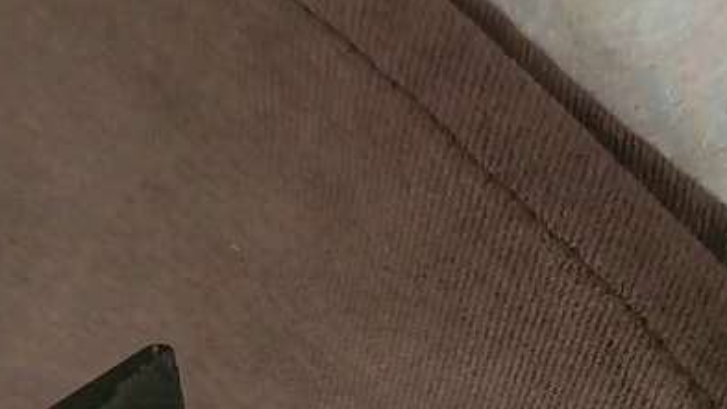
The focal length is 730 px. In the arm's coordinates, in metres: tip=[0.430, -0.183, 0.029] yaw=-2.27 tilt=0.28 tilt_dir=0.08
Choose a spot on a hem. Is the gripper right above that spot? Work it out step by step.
Hem: pixel (476, 93)
Where the gripper would land: (501, 311)
Offset right in the image ≈ -0.003 m
Offset up in the image ≈ 0.034 m
Image right, in the arm's axes = (cos(yaw), sin(yaw)) = (cos(-2.27), sin(-2.27)) = (-0.644, -0.765)
Image up, in the arm's axes = (-sin(yaw), cos(yaw)) = (0.765, -0.644)
Move = offset right × image right + offset up × image up = -0.003 × (-0.644, -0.765) + 0.034 × (0.765, -0.644) = (0.028, -0.020) m
New position = tip + move = (0.430, -0.183) + (0.028, -0.020) = (0.458, -0.203) m
Length of the move = √(0.028² + (-0.020)²) = 0.034 m
Lined up (within 0.02 m)? 0.034 ≥ 0.02, so no
